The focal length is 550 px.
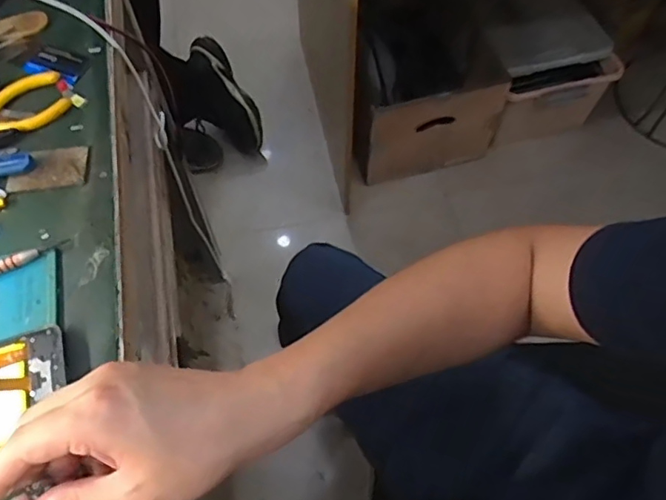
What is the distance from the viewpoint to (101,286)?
366 mm

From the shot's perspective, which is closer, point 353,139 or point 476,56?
point 353,139

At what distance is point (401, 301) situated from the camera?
34.4cm

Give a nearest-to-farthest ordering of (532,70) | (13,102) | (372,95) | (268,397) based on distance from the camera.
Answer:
(268,397) < (13,102) < (372,95) < (532,70)

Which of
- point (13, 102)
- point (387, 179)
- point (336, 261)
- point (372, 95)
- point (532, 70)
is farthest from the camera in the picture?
point (387, 179)

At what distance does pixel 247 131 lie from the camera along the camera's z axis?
1.354 m

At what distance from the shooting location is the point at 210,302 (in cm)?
119.3

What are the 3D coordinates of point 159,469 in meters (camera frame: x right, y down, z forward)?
(-0.083, 0.105, 0.261)

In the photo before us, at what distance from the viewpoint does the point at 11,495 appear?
277 mm

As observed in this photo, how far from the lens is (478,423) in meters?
0.544

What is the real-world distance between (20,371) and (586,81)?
120.5 cm

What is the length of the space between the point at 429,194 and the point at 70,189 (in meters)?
1.057

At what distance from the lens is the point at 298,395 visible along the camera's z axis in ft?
0.954

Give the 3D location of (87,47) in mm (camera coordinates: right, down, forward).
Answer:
(-217, -178, 471)

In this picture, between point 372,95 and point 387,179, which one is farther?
point 387,179

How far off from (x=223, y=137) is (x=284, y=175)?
0.179 metres

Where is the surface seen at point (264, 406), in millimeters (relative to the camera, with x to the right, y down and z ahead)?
(-35, 80, 283)

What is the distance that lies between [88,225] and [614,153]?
4.253 feet

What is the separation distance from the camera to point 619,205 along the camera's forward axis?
133.1 centimetres

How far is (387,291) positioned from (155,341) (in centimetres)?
25.3

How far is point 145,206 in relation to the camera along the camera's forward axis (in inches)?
22.14

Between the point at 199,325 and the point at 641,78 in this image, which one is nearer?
the point at 199,325

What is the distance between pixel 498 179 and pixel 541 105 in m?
0.218
